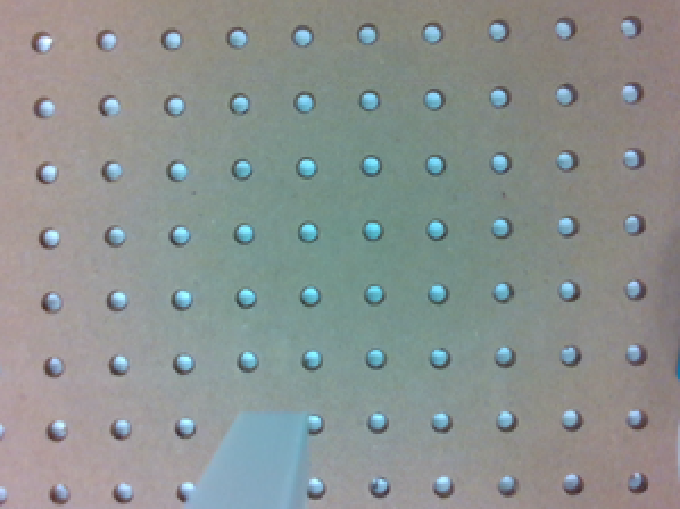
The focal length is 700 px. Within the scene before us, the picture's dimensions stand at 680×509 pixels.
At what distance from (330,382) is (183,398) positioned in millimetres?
215

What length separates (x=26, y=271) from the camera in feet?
0.91

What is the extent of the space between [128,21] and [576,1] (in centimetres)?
17.3

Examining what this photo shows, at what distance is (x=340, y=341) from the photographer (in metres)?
0.28

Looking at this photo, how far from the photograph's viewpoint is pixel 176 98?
27.3 cm

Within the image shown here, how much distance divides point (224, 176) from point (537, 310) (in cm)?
13.4

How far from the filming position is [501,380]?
275 mm

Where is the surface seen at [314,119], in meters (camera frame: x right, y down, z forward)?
(-0.010, -0.053, 0.272)

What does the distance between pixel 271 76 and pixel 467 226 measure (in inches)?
3.78

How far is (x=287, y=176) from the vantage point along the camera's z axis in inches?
10.74

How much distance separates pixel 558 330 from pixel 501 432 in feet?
0.15

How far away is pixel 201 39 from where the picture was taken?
271 mm

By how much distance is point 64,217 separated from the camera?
0.28 m

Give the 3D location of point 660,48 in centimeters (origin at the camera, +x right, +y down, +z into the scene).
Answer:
(12.3, -7.9, 26.9)

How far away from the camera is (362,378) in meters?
0.28

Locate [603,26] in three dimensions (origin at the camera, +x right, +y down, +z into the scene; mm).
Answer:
(101, -88, 269)

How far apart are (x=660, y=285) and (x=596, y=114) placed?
0.232 ft

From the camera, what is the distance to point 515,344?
0.28 meters
